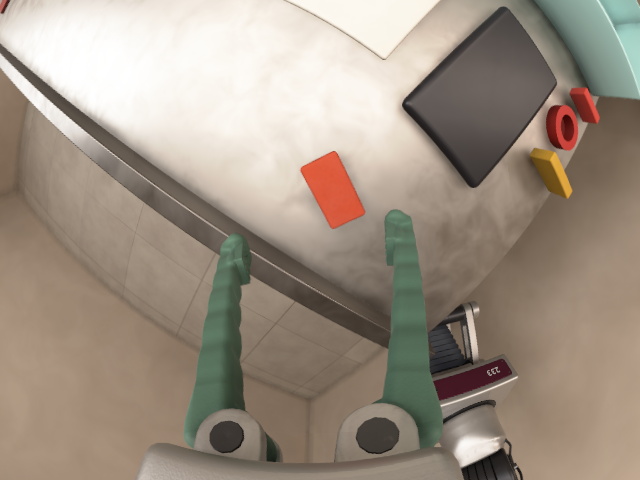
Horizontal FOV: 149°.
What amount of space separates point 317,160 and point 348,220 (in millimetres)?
86

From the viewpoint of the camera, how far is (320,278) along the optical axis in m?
0.36

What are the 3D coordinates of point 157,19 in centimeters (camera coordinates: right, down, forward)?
(-24.0, -32.5, 19.8)

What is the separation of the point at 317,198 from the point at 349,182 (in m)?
0.04

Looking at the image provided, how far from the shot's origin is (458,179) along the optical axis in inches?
11.97

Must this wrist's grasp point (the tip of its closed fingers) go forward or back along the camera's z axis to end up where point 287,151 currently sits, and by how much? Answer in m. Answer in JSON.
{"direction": "forward", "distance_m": 0.120}

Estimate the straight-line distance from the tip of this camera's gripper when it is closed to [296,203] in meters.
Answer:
0.16

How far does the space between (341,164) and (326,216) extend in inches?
2.69

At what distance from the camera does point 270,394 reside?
1741mm

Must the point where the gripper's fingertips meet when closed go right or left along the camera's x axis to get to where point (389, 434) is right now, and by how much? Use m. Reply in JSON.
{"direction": "right", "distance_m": 0.018}

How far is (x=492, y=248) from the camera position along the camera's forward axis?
349mm

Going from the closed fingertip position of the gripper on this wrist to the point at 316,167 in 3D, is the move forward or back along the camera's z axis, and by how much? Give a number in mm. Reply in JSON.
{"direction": "forward", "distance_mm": 111}

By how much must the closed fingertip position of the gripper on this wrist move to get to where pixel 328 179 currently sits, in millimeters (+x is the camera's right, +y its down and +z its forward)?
(13, -71, 117)

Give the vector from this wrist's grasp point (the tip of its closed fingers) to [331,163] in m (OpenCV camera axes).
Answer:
(0.017, -0.089, 0.109)

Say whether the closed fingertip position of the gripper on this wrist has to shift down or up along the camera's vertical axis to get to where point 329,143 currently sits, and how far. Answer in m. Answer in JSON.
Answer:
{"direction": "up", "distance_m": 0.117}

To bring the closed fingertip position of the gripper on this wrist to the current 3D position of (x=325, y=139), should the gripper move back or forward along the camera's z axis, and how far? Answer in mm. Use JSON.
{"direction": "forward", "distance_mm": 114}

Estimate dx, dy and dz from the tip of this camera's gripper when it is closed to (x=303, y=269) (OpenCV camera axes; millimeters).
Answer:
(-20, 44, 172)

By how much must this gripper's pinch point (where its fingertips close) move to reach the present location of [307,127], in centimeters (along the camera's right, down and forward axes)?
(-1.2, -13.6, 10.8)

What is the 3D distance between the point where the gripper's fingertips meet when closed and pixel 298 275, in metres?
0.16

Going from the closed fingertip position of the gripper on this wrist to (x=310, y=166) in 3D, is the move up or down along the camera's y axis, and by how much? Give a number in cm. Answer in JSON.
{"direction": "up", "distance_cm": 8.5}
